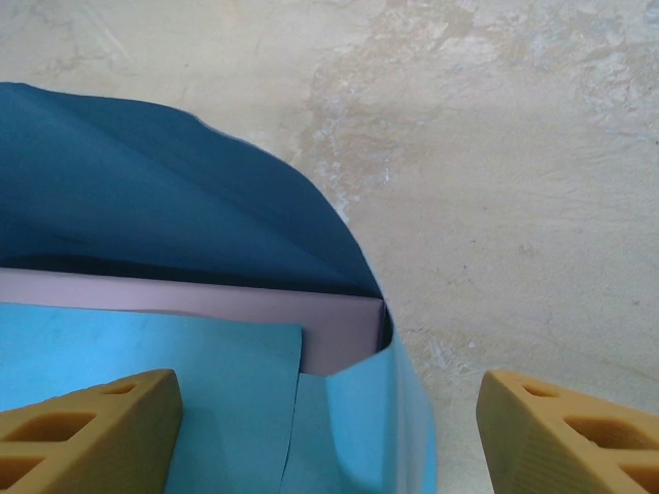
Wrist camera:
Estimate the camera's range to the spot at [513, 157]. Use inches.
=> Looks like 10.1 inches.
What's the distance from my viewpoint to the spot at [258, 318], in inches?
=> 4.4 inches or so.
Estimate the true distance between the box at [330, 329] and the spot at [425, 350]. Use inches.
=> I'd say 5.3 inches.
How long would a straight line from the spot at [513, 157] to the spot at [567, 133] be, in inches?
=> Close to 1.4 inches.
Which has the lower depth value, the spot at [29, 288] or the spot at [425, 350]?
=> Pretty sure it's the spot at [29, 288].
